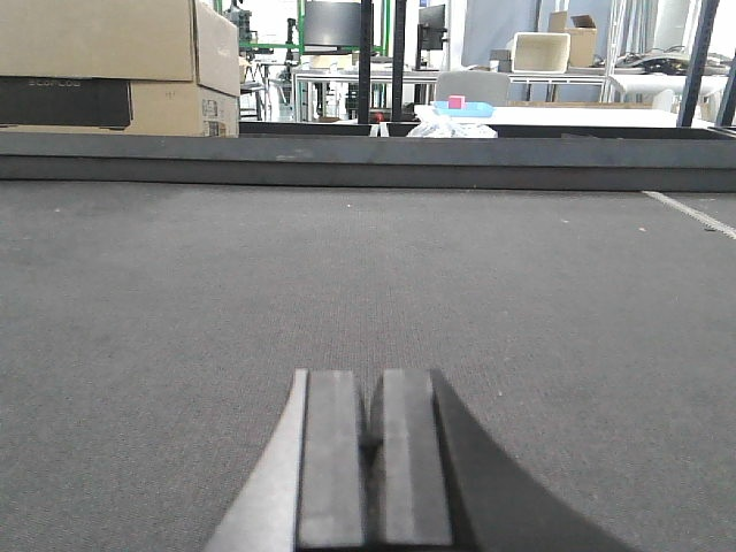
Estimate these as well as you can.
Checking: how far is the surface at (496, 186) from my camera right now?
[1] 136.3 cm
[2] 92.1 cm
[2]

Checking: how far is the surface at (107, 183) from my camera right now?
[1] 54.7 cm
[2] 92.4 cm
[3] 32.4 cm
[2]

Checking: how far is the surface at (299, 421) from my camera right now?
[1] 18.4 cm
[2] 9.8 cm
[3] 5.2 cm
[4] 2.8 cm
[2]

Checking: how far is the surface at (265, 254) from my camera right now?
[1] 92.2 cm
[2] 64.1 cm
[2]

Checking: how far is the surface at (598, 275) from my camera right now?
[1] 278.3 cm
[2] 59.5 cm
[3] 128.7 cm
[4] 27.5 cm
[2]

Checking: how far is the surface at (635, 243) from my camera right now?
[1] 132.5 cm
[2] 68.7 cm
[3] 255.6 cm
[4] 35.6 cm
[2]

